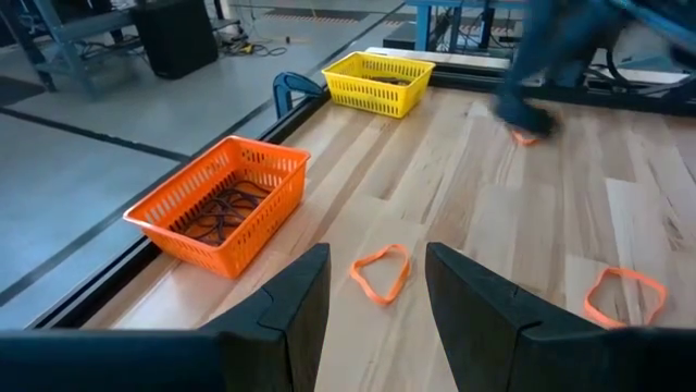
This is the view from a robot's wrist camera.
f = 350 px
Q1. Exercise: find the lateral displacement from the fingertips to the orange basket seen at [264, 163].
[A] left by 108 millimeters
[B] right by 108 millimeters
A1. A

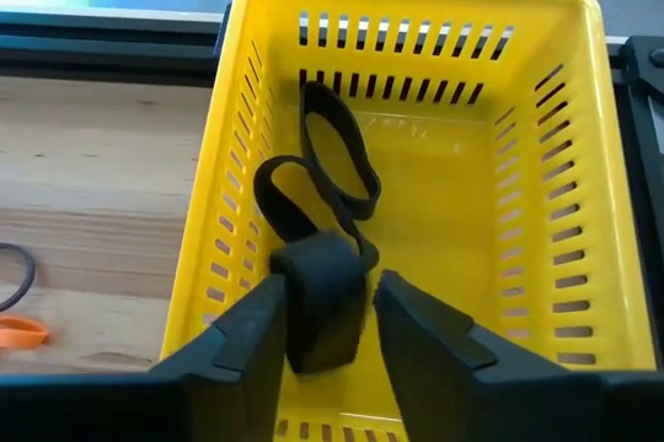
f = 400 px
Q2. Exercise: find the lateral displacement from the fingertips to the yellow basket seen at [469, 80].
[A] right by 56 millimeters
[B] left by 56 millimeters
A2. A

